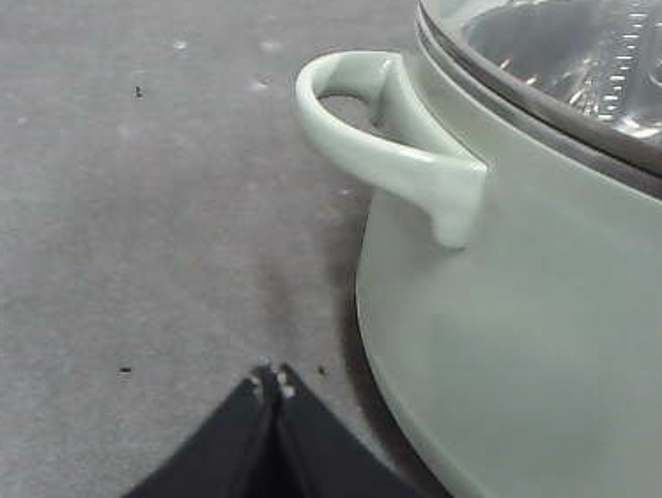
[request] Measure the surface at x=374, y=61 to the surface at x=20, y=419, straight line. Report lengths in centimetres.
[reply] That's roughly 17.1 centimetres.
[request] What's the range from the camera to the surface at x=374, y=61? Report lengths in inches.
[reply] Roughly 9.7 inches.
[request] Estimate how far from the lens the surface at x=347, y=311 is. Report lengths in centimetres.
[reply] About 34.3 centimetres from the camera.
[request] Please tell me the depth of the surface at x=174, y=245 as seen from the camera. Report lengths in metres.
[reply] Roughly 0.368 metres from the viewpoint.
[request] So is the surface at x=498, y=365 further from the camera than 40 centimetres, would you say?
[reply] No
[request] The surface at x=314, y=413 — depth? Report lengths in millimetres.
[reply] It's roughly 111 millimetres from the lens.
